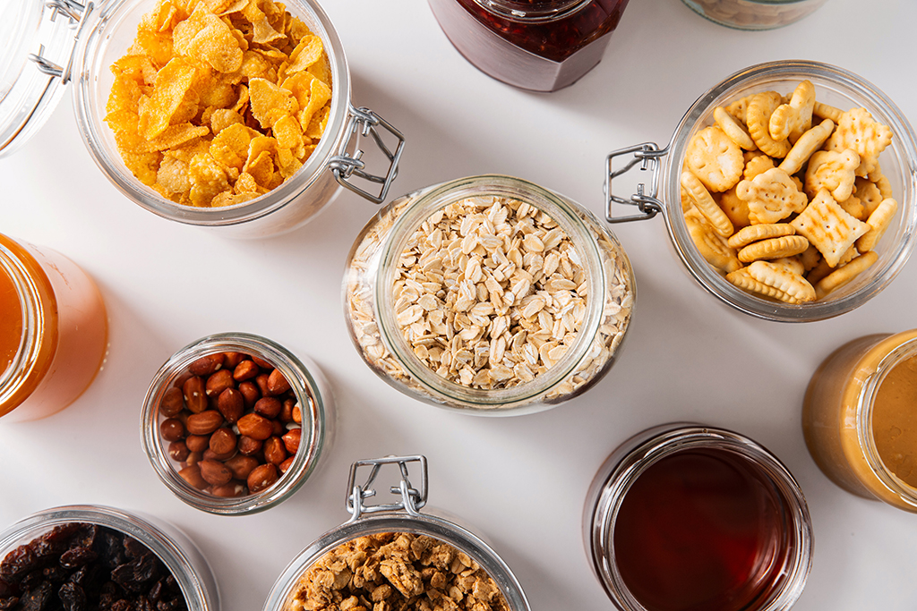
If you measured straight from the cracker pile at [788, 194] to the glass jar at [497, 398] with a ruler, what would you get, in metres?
Just about 0.163 meters.
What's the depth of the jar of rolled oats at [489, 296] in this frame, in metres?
I'd say 0.322 meters.
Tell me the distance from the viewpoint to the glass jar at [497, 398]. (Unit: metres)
0.312 meters from the camera.
